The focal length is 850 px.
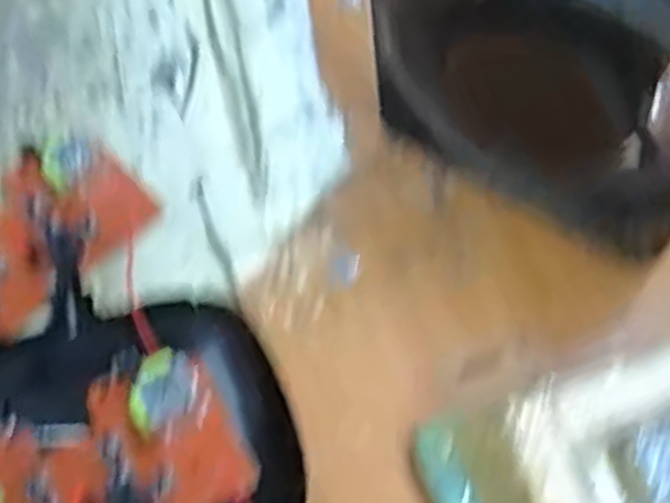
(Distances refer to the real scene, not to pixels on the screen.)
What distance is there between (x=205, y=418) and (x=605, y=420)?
122 mm

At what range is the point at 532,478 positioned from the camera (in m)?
0.238

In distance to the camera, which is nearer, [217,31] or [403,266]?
[403,266]

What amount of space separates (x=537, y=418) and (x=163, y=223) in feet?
0.525

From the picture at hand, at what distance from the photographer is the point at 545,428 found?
242 mm

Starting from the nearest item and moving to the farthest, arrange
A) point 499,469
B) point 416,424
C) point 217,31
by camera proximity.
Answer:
point 499,469, point 416,424, point 217,31

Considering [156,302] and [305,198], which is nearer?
[156,302]

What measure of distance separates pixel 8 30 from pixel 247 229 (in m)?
0.142

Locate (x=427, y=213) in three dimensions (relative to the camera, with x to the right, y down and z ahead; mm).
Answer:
(36, -14, 323)

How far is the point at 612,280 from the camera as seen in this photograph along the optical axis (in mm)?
304

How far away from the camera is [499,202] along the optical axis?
1.060ft

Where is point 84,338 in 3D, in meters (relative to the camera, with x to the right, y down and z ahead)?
(-0.082, 0.029, 0.296)

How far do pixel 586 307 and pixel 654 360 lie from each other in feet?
0.176

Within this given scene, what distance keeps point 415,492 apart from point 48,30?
0.802ft

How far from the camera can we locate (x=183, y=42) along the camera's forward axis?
0.362 metres

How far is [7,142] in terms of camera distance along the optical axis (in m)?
0.348

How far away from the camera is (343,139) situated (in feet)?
1.117

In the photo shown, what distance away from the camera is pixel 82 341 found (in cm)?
29.6

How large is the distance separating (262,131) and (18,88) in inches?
3.96

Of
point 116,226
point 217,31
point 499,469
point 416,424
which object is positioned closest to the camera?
point 499,469

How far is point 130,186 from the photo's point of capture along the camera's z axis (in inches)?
13.03

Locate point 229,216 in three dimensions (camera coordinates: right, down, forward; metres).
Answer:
(-0.039, -0.013, 0.327)

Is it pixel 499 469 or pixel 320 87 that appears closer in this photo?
pixel 499 469
